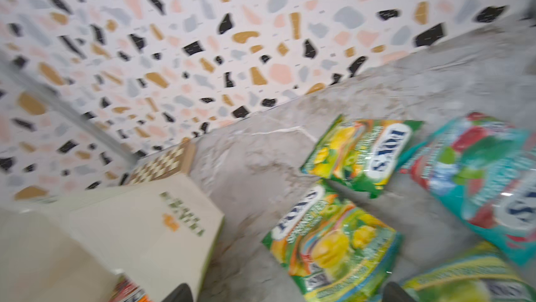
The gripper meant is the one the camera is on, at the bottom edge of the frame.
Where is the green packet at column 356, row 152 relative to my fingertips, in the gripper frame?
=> 98 mm right, 25 mm down, 229 mm forward
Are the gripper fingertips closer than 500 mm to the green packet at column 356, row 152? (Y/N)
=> Y
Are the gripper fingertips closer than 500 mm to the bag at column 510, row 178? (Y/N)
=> Y
